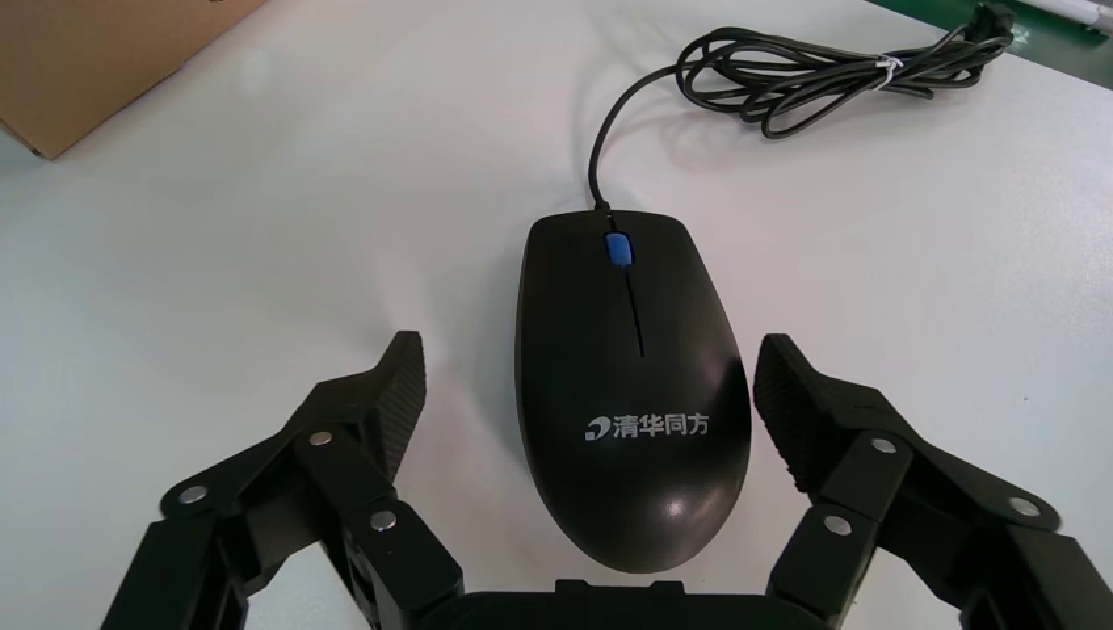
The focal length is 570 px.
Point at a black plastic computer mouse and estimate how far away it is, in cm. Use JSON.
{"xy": [628, 370], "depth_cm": 14.4}
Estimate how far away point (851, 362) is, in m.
0.187
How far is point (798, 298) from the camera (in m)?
0.197
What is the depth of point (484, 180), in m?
0.211
